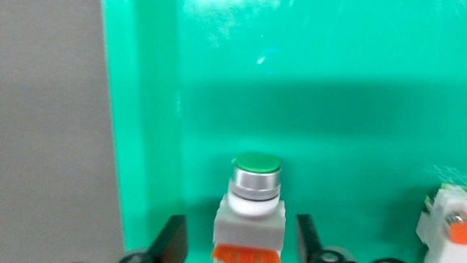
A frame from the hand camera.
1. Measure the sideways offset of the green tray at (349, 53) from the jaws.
To be in line with the green tray at (349, 53), the fingertips should slide 0.056 metres to the right.
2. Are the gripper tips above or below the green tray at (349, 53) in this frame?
The gripper tips appear below the green tray at (349, 53) in the frame.
